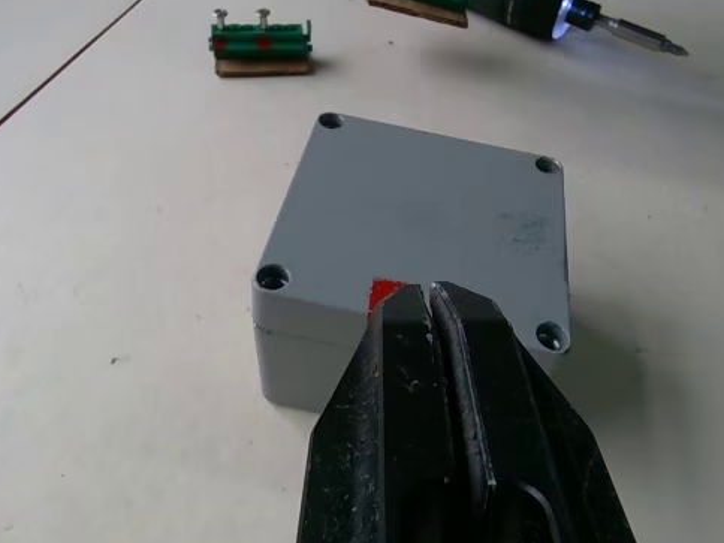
Give me the depth of the lid near (430,214). Round it. Answer: 16 centimeters
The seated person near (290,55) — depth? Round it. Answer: Can't see any seated person
can visible? Answer: No
Could you work out the distance between the spot at (525,14) and the spot at (705,486)? Round it. Answer: 25 centimeters
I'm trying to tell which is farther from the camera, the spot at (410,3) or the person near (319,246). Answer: No person in this image
